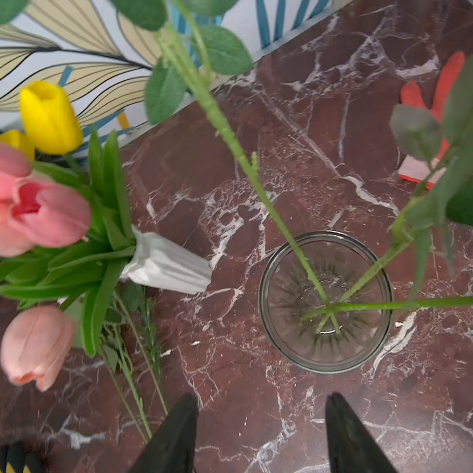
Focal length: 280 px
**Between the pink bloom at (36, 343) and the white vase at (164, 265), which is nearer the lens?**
the pink bloom

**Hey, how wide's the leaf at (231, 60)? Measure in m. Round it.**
around 0.02 meters

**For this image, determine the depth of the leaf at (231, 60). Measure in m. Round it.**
around 0.15 meters

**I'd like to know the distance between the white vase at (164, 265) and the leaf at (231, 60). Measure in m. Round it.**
around 0.24 meters

